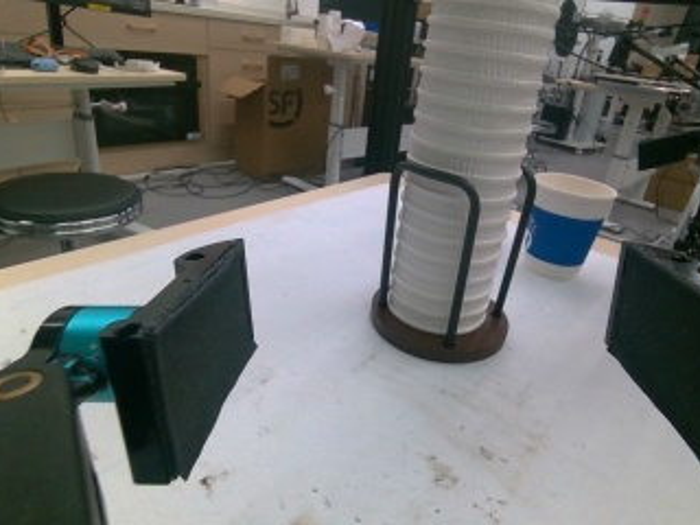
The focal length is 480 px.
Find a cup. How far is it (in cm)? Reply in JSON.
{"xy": [572, 206], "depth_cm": 43.8}
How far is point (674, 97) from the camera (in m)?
1.382
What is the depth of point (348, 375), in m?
0.309
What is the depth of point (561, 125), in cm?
406.5
